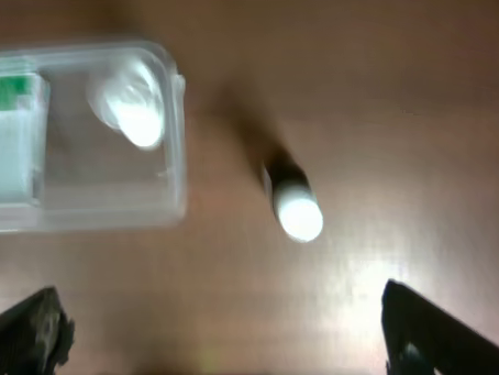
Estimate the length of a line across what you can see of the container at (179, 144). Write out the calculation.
True size: about 19.0 cm
Edges: (17, 50), (25, 231)
Apparent size = sqrt((25 - 17)^2 + (231 - 50)^2) = 181 px
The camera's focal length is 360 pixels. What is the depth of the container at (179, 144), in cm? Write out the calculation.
Depth = focal length * true size / apparent size = 360 * 19.0 / 181 = 37.8 cm
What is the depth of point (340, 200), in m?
0.362
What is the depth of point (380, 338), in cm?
40.1
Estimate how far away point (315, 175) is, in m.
0.357
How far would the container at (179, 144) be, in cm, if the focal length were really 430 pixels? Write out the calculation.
Depth = focal length * true size / apparent size = 430 * 19.0 / 181 = 45.1 cm
